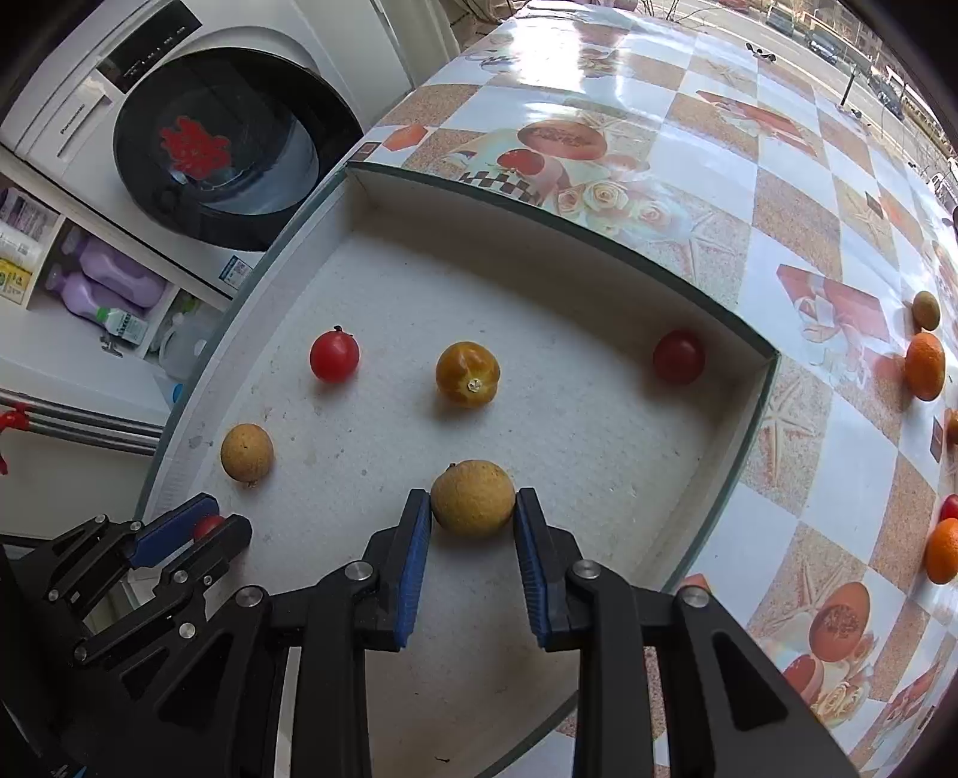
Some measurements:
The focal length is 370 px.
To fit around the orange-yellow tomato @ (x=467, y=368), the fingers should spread 22 millimeters.
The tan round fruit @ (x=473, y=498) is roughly 27 millimeters across.
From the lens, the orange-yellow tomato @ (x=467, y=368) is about 123 millimeters away.
